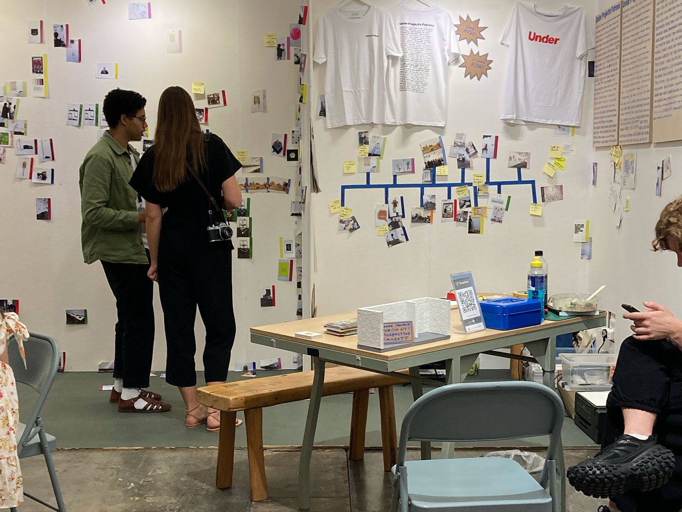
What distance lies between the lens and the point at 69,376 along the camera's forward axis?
518 cm

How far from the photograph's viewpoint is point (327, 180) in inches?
202

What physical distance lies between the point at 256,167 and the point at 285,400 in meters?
2.20

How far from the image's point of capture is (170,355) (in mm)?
4048

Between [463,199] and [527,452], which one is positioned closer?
[527,452]

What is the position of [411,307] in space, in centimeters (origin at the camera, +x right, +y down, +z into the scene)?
(25, 18, 286)

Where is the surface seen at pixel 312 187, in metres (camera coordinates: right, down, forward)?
(-0.17, -0.42, 4.86)

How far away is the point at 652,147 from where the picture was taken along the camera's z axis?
4258 millimetres

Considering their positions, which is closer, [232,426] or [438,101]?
[232,426]

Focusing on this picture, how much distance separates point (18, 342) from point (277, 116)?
278 cm

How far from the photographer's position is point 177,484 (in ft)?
11.1

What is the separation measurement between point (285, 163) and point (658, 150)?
86.7 inches

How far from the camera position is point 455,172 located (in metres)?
5.18

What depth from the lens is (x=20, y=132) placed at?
5.13 m

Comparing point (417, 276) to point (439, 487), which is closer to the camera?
point (439, 487)

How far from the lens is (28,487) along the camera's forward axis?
334cm

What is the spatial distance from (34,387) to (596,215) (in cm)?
368

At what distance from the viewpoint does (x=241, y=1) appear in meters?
5.08

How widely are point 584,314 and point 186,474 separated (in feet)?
5.94

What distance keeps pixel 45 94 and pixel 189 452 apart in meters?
2.67

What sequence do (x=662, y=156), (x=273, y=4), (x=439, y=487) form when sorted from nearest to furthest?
(x=439, y=487) → (x=662, y=156) → (x=273, y=4)

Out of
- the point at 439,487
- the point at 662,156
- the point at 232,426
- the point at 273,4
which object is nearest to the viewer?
the point at 439,487

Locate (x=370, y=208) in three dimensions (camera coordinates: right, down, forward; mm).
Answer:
(186, -308, 5164)
